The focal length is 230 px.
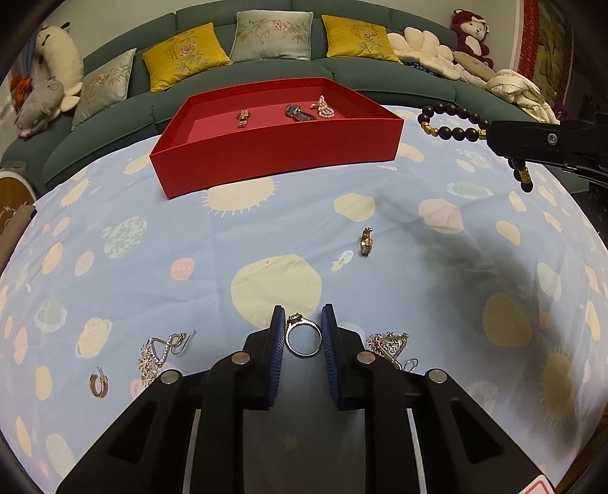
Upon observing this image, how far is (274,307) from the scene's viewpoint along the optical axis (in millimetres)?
121

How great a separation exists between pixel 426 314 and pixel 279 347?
89 mm

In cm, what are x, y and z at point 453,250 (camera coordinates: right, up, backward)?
(11.3, 0.4, -15.5)

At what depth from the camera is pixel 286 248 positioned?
0.16 meters

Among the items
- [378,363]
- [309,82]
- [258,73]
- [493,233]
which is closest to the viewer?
[378,363]

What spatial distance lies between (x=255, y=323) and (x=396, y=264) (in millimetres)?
96

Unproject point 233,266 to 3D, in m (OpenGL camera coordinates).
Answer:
(-0.046, -0.007, -0.148)

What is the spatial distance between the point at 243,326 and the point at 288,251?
2.26 inches

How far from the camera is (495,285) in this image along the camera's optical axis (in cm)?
13.4

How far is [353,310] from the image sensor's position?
12.9 centimetres

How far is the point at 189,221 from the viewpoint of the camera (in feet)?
0.57

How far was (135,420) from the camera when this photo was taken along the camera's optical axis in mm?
43

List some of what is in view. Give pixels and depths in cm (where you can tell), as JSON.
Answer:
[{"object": "silver ring", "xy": [303, 353]}, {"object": "small hoop", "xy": [98, 384]}, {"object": "sparkly earring", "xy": [161, 347], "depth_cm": 11.3}, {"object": "gold ring", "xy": [365, 241]}]

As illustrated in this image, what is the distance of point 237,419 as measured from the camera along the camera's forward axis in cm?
5.3

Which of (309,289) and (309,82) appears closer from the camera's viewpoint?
(309,289)

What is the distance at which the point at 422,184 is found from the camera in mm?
204

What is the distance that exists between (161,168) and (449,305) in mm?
243

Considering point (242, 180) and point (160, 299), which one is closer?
point (160, 299)
